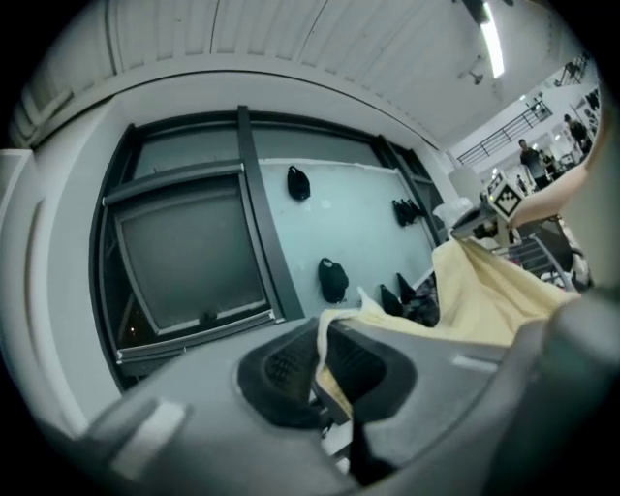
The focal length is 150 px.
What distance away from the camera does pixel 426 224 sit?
1.423 m

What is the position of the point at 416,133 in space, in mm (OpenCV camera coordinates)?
(1582, -1817, 1759)

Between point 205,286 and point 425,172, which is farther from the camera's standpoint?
point 425,172

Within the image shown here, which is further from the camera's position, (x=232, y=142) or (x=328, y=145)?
(x=328, y=145)

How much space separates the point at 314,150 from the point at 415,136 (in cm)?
187.3

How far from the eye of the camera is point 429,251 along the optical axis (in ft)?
4.507

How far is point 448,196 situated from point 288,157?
235.3 centimetres

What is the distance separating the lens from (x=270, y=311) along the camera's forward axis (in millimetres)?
554

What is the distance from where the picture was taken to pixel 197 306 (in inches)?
25.30

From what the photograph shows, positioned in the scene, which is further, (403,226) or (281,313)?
(403,226)

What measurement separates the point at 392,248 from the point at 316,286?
2.382 ft

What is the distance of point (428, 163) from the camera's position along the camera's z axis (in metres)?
1.874

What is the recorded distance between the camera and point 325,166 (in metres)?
1.073

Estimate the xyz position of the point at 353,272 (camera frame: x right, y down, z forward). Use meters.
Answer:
(0.213, 0.171, 0.875)

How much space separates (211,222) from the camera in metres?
0.688

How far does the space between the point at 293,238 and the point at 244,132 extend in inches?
30.03

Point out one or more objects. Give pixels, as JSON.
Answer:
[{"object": "strip light", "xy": [491, 44]}]

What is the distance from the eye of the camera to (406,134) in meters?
1.668
